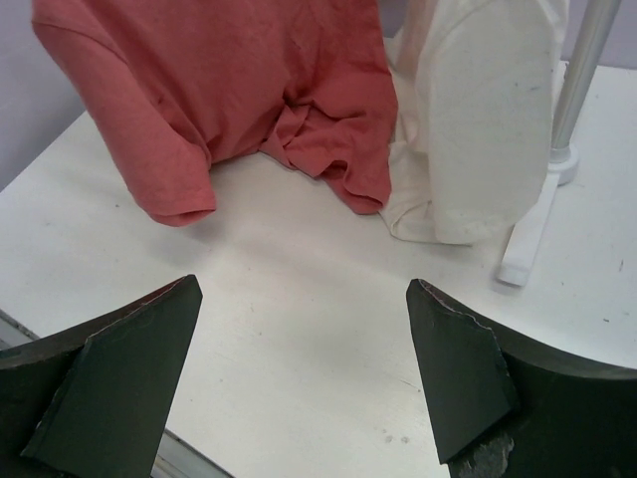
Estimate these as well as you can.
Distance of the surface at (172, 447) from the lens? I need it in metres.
I'd say 0.411 m.
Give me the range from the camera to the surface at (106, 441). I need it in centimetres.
The surface at (106, 441) sits about 8.7 cm away.
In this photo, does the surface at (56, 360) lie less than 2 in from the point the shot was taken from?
Nope.
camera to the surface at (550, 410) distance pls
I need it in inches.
2.4 in.
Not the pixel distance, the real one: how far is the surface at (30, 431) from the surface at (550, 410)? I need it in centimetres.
The distance is about 8.5 cm.
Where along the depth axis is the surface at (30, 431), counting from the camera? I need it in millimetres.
Depth: 64 mm.
